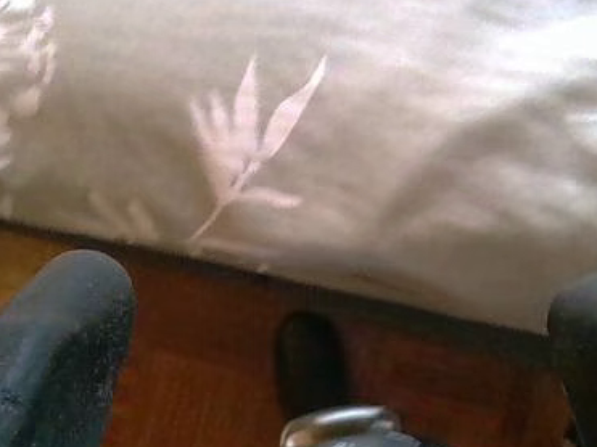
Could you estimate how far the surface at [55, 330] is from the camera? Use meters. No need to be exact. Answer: Approximately 0.07 meters.
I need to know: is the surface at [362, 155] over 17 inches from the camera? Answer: Nope.
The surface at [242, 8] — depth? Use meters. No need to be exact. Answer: The camera is 0.24 meters from the surface at [242, 8].
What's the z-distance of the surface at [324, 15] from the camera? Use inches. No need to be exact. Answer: That's 9 inches.
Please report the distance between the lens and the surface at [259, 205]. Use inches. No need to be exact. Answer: I'd estimate 10 inches.
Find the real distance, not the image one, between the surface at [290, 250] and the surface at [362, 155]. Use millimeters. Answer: Roughly 51 millimeters in a straight line.
